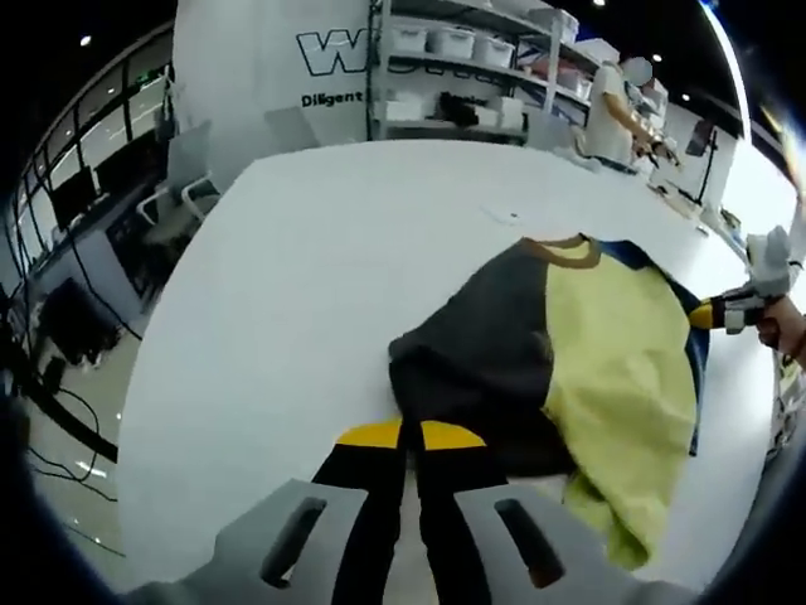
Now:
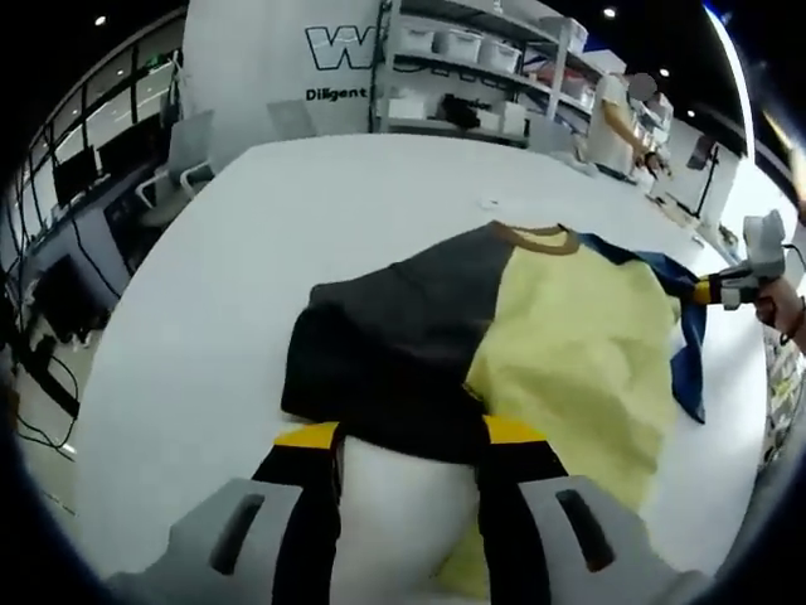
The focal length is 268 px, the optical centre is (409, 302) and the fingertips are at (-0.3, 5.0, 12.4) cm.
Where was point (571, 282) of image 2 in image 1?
[601, 296]
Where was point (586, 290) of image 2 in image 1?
[613, 302]
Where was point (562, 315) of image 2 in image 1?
[597, 332]
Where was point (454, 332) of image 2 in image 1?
[527, 360]
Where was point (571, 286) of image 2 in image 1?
[602, 300]
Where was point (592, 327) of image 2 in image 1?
[627, 340]
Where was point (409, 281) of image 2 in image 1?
[476, 313]
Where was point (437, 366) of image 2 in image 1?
[522, 394]
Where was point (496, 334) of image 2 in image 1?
[560, 358]
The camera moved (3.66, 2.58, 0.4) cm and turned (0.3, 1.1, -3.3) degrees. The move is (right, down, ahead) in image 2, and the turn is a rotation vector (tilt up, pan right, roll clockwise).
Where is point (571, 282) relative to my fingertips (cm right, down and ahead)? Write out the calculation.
Match in image 1: (601, 296)
Lens distortion: too large to triangulate
Depth ≈ 22.6 cm
Right of the camera ≈ 15.8 cm
Down from the camera ≈ -1.9 cm
Offset = (right, down, depth) - fingertips = (15.8, -1.9, 22.6) - (-0.3, 5.0, 12.4) = (16.1, -6.9, 10.2) cm
Between the fingers? no
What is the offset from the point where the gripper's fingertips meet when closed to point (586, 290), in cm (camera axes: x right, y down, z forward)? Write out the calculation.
Match in image 1: (613, 302)
Lens distortion: too large to triangulate
Depth ≈ 22.2 cm
Right of the camera ≈ 17.4 cm
Down from the camera ≈ -1.2 cm
Offset = (right, down, depth) - fingertips = (17.4, -1.2, 22.2) - (-0.3, 5.0, 12.4) = (17.7, -6.2, 9.8) cm
Between the fingers? no
